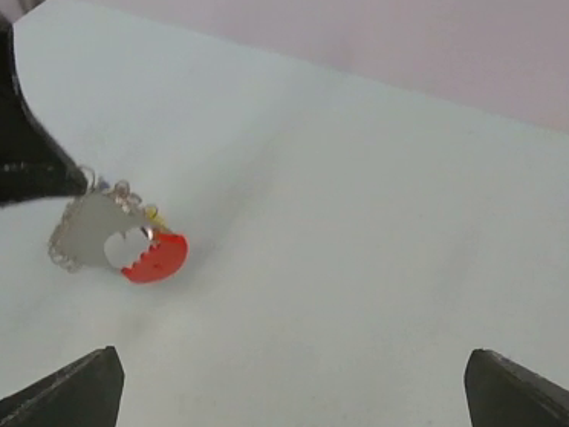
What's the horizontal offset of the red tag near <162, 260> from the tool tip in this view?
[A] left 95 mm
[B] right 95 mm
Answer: [A] left 95 mm
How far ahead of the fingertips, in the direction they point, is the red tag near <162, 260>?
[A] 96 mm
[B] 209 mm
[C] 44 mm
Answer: [B] 209 mm
